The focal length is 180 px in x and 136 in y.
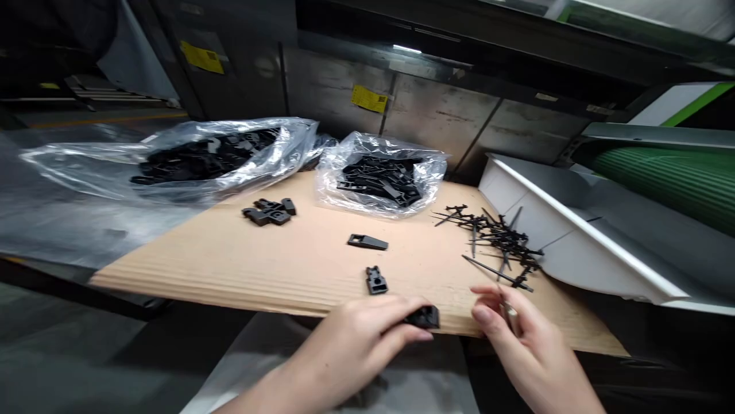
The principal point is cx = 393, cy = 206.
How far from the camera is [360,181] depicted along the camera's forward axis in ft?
1.066

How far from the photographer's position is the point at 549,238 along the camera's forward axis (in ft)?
0.914

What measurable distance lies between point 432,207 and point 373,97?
1.227 ft

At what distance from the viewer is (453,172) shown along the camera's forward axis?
0.605 meters

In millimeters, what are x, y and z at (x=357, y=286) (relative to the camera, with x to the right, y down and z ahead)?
(-40, 119, 205)

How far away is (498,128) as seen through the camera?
487mm

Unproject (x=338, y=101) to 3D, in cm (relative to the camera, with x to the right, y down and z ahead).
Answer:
(-14.1, -36.0, 47.2)

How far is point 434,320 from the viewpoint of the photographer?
156 millimetres

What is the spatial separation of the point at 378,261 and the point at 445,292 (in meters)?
0.095

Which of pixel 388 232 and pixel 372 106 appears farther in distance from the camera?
pixel 372 106

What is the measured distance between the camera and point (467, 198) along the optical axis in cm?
44.9

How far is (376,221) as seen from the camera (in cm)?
31.0

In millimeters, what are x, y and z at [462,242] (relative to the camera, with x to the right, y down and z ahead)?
(116, 80, 305)

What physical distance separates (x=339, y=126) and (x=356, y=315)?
0.613 m

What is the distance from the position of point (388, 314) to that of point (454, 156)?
1.878 feet

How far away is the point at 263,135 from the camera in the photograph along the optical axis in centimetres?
35.1

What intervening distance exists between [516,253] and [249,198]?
17.43 inches

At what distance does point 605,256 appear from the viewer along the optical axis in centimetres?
20.8

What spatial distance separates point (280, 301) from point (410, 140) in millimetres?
640
